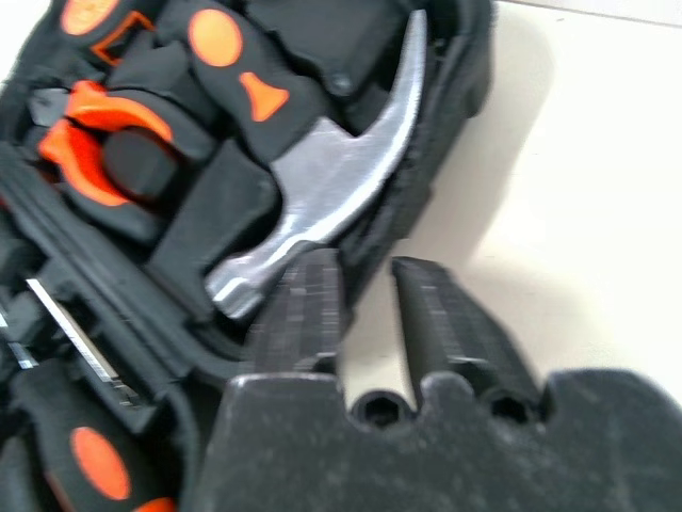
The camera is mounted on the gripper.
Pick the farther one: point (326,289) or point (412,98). point (412,98)
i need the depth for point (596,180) ~13.0 centimetres
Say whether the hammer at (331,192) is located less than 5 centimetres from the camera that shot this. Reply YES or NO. NO
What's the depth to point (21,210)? ~17.4 centimetres
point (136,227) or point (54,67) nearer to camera point (136,227)
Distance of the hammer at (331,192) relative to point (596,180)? ~8.3 centimetres
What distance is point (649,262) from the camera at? ~11.8 centimetres
